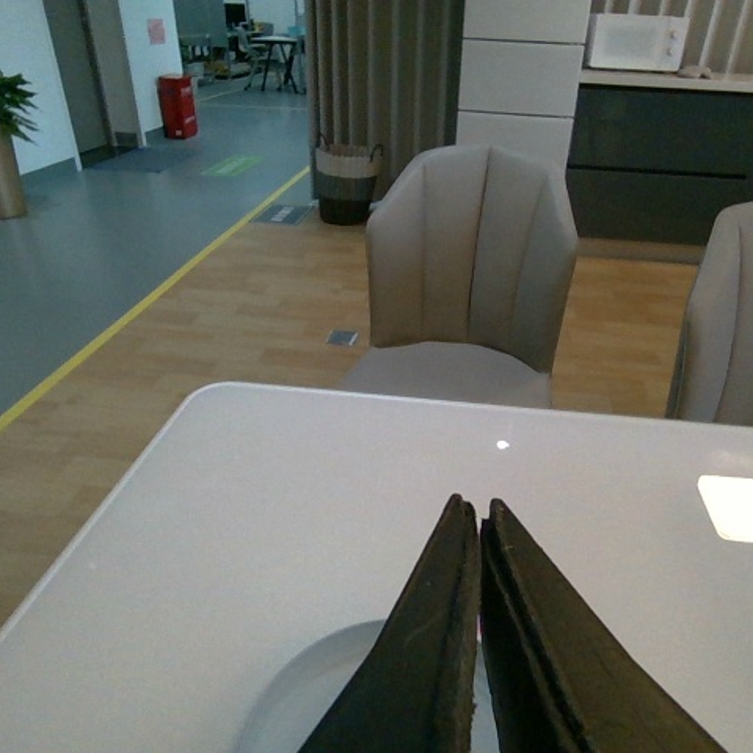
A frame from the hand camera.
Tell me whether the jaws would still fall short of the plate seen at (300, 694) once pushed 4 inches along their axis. Yes.
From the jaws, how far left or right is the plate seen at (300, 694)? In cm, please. Left by 9.2 centimetres.
